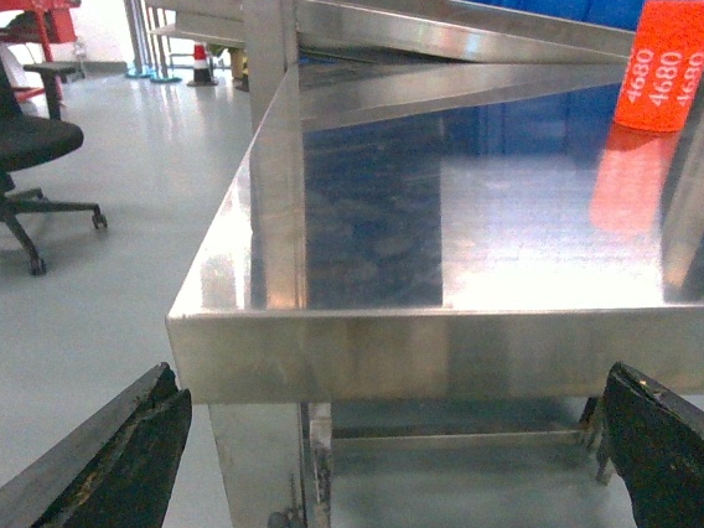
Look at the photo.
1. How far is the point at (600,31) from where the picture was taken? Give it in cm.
68.4
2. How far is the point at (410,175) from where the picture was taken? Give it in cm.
29.8
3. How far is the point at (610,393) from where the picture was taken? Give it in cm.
9.9
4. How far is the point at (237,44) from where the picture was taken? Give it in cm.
70.4
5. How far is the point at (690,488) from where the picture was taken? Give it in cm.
7.6
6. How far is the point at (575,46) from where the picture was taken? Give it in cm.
66.8
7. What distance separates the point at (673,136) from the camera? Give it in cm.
36.0
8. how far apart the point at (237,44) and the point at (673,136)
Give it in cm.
56.8
